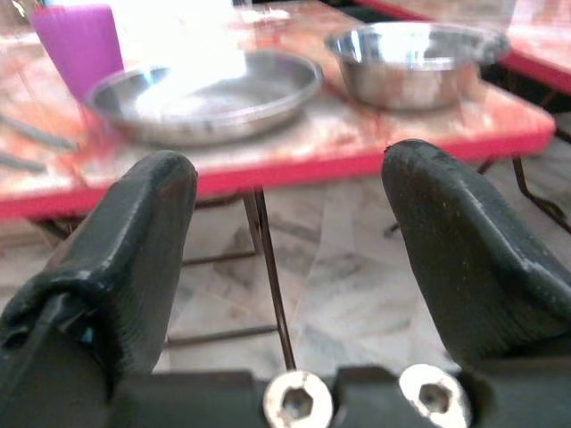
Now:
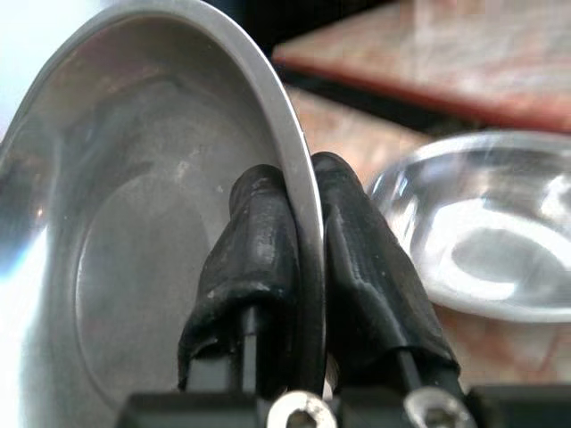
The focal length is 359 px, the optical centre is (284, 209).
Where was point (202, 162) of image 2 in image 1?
out of view
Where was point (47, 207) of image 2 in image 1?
out of view
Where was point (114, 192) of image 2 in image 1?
out of view
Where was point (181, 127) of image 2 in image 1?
out of view
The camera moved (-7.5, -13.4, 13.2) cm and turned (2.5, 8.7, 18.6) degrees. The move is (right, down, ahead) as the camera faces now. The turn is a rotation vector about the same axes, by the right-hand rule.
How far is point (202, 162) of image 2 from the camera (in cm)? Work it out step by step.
In image 1: out of view, so can't triangulate
Depth ≈ 12.6 cm
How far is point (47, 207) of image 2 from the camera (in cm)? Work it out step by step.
In image 1: out of view, so can't triangulate
Depth ≈ 17.3 cm
